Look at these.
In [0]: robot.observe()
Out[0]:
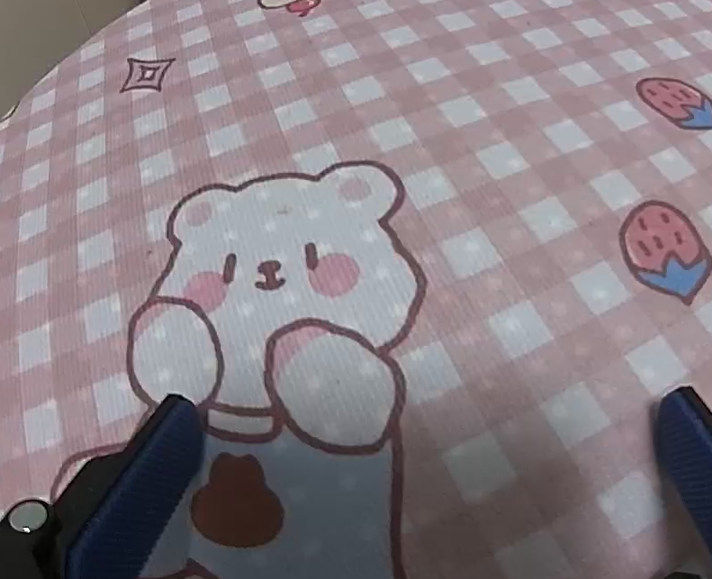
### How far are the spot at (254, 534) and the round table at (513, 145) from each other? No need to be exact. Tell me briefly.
~5 inches

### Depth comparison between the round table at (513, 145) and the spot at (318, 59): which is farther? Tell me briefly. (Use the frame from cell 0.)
The spot at (318, 59), by depth.

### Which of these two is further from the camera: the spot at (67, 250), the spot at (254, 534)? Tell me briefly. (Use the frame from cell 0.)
The spot at (67, 250) is the farther one.

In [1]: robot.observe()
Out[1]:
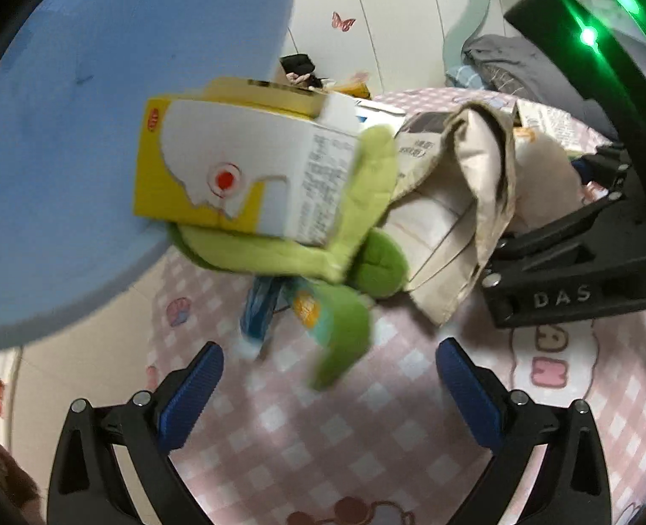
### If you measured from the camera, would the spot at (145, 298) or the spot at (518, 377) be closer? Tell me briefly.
Looks like the spot at (518, 377).

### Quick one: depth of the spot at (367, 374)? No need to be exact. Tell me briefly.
Maybe 5 inches.

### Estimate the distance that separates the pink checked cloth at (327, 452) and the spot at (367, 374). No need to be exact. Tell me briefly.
roughly 2 inches

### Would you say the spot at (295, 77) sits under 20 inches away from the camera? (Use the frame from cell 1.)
no

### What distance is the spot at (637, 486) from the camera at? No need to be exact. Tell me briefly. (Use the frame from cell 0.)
Roughly 4 inches from the viewpoint.

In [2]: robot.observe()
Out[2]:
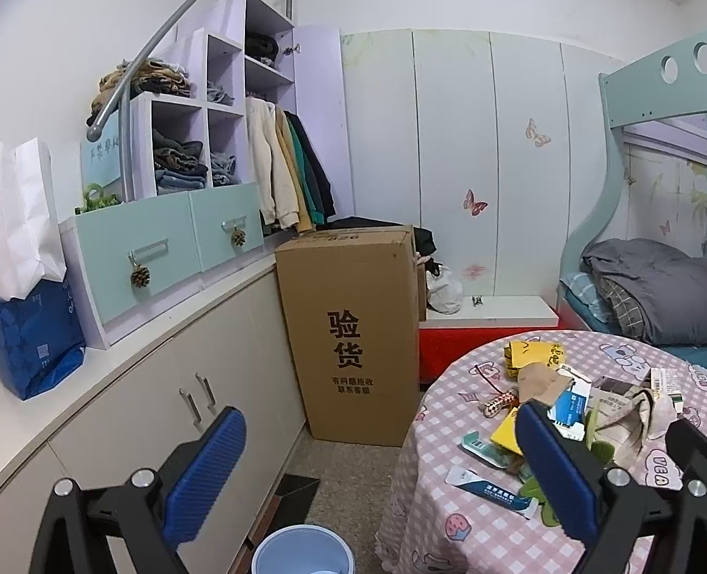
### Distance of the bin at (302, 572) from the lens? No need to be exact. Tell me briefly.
About 24 inches.

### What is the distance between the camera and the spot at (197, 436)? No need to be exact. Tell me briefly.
Estimated at 26 inches.

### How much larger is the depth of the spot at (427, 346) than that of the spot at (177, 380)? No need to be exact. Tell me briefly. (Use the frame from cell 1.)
My estimate is 2 inches.

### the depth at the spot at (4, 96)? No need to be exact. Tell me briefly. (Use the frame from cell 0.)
Roughly 27 inches.

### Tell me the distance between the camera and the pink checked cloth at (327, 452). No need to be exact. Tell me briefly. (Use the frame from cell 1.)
I'd estimate 4 inches.

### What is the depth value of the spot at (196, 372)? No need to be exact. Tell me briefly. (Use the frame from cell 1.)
Depth: 3 inches.

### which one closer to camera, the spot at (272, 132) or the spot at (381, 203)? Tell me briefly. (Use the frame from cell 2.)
The spot at (272, 132) is closest.

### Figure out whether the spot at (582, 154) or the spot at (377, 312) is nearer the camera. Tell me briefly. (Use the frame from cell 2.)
It's the spot at (377, 312).

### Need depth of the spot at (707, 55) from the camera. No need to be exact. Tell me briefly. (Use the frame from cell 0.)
Somewhere near 7 inches.

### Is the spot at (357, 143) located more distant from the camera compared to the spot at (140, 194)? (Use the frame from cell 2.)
yes

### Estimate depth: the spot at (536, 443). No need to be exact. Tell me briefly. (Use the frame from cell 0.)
4 inches or so.

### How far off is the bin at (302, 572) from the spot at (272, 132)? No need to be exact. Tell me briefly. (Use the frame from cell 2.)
56 inches or so.

